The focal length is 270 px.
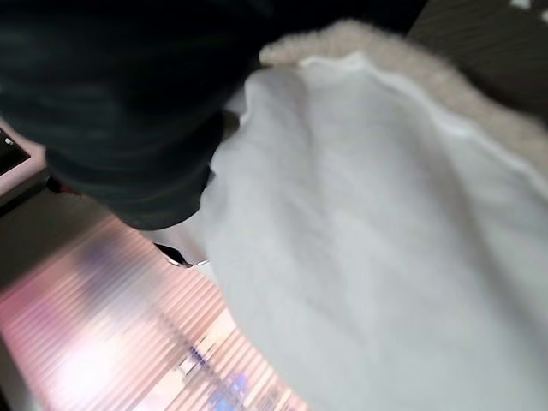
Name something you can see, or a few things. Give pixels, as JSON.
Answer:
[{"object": "cloth", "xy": [385, 239]}]

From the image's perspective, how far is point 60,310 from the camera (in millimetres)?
1090

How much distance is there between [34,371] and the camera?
3.318 feet

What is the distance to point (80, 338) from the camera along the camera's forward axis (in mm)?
1066

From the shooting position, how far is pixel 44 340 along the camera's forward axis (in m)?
1.049
